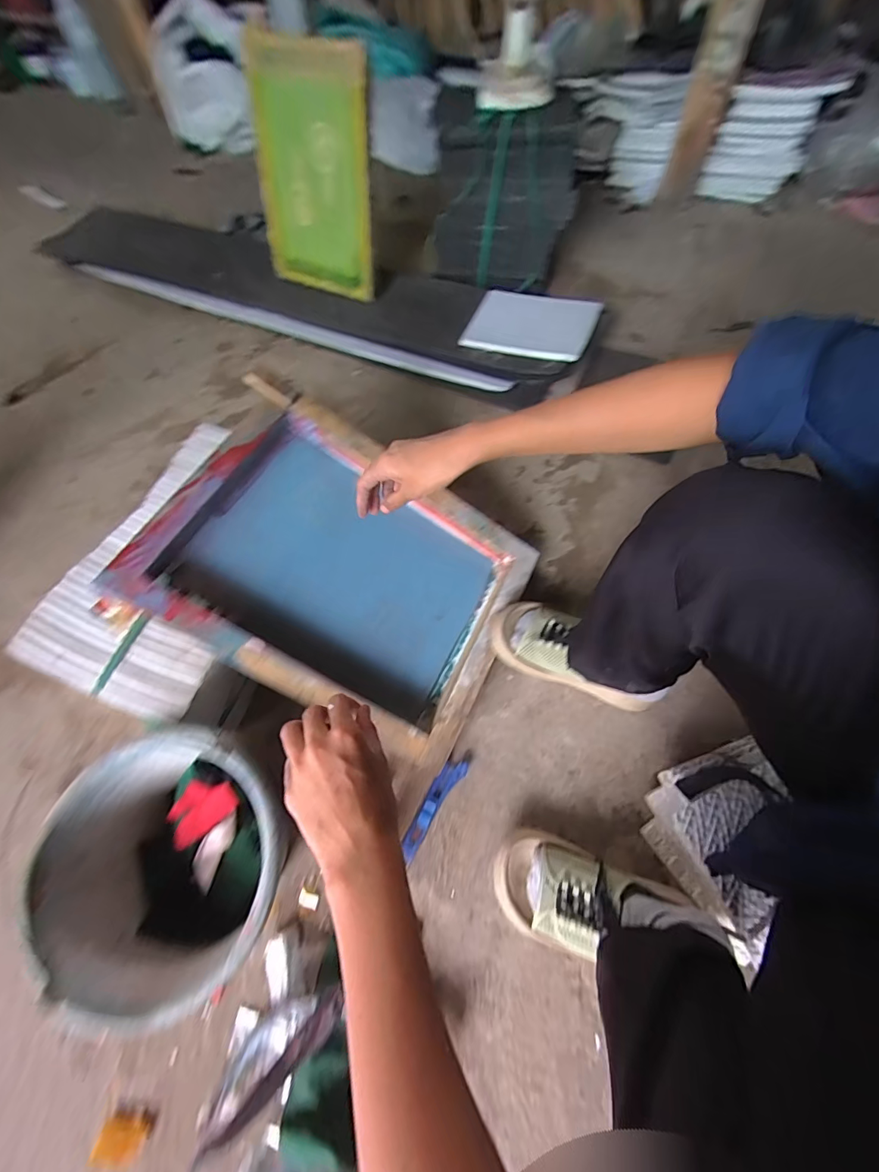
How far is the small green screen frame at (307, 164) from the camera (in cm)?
91.6
